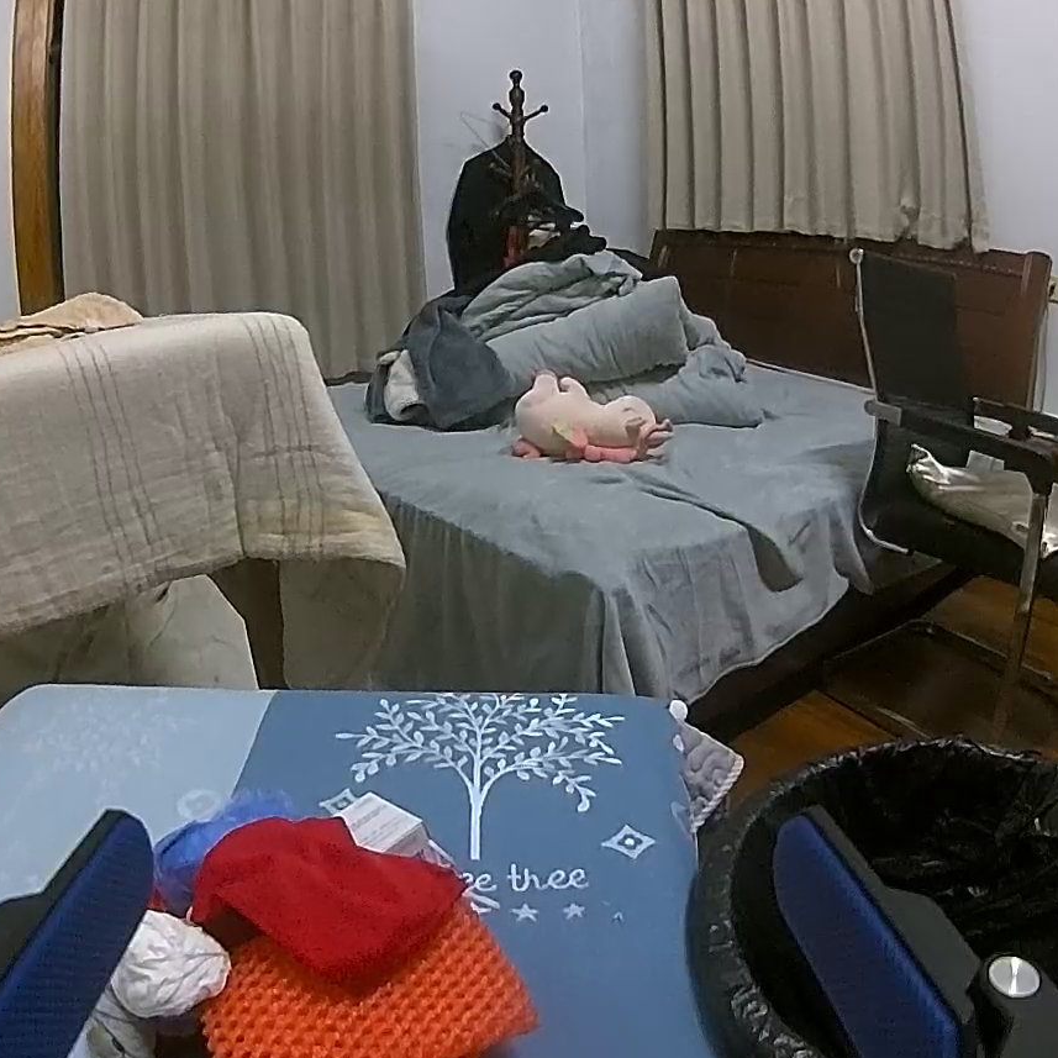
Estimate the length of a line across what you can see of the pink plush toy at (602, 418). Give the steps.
Physical size ~ 29.7 cm
Edges: (515, 412), (666, 423)
Size in the image = sqrt((666 - 515)**2 + (423 - 412)**2) = 151 px
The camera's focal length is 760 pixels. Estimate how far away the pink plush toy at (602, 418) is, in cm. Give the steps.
Depth = focal length * physical size / size in the image = 760 * 29.7 / 151 = 149.5 cm
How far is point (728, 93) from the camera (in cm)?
247.2
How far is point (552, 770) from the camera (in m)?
0.529
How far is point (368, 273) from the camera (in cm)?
284.9
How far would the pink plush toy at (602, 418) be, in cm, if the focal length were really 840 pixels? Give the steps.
Depth = focal length * physical size / size in the image = 840 * 29.7 / 151 = 165.2 cm
